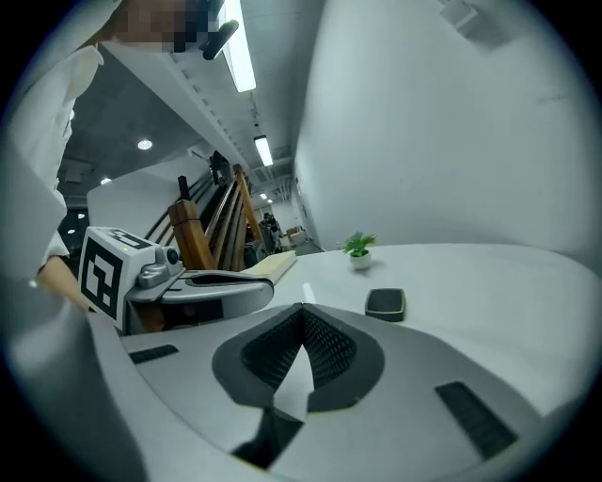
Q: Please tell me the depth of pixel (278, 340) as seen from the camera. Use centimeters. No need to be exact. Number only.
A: 8
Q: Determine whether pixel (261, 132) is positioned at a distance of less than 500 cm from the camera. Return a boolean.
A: True
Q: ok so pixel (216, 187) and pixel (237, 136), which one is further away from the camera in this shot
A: pixel (216, 187)
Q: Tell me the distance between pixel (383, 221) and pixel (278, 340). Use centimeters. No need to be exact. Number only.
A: 89
